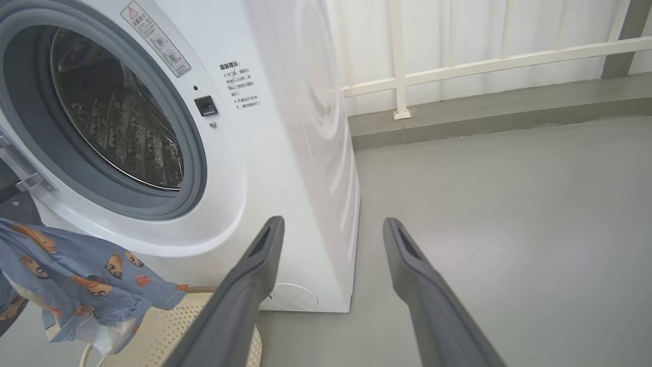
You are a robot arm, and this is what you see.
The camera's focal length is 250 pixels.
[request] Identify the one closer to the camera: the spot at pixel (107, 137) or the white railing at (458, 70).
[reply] spot at pixel (107, 137)
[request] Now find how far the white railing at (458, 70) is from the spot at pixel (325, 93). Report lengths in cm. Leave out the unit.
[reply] 72.2
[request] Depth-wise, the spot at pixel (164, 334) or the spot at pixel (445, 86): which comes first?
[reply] spot at pixel (164, 334)
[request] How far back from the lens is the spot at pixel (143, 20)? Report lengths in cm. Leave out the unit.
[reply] 23.7
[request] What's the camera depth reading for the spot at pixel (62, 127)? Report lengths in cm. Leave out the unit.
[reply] 38.7
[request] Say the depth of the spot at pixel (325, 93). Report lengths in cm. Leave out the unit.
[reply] 42.7
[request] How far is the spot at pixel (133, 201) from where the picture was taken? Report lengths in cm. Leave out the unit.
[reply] 42.3
